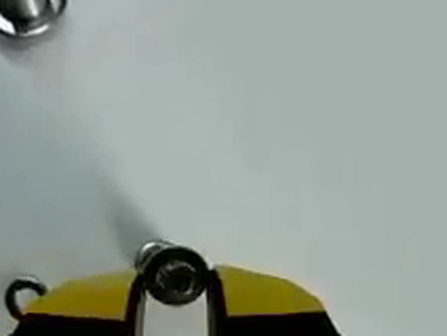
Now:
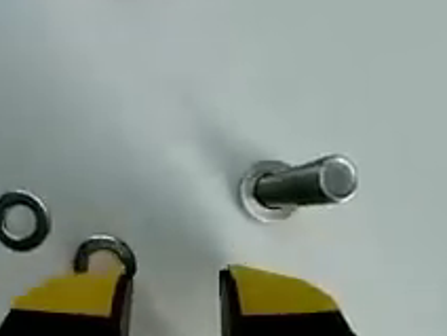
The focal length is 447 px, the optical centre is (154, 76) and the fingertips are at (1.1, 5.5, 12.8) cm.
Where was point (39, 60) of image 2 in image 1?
out of view
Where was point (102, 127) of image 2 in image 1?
[32, 196]
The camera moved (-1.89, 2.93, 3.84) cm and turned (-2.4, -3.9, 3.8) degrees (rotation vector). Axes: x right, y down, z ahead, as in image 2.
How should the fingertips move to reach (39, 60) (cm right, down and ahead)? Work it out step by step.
In image 1: out of view, so can't triangulate
Depth by eye ~ 14.8 cm
Right of the camera = (x - centre x) * depth / focal length = (39 - 154) * 14.8 / 447 = -3.8 cm
Down from the camera = (y - centre y) * depth / focal length = (60 - 76) * 14.8 / 447 = -0.5 cm
Offset = (right, down, depth) - fingertips = (-3.8, -0.5, 14.8) - (1.1, 5.5, 12.8) = (-4.9, -6.0, 2.0) cm
If I closed now, would that point be between the fingertips? no
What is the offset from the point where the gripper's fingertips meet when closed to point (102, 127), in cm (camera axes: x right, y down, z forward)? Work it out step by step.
In image 1: (32, 196)
Lens distortion: too large to triangulate
Depth by eye ~ 14.2 cm
Right of the camera = (x - centre x) * depth / focal length = (102 - 154) * 14.2 / 447 = -1.7 cm
Down from the camera = (y - centre y) * depth / focal length = (127 - 76) * 14.2 / 447 = 1.6 cm
Offset = (right, down, depth) - fingertips = (-1.7, 1.6, 14.2) - (1.1, 5.5, 12.8) = (-2.8, -3.9, 1.4) cm
If I closed now, would that point be between the fingertips? no
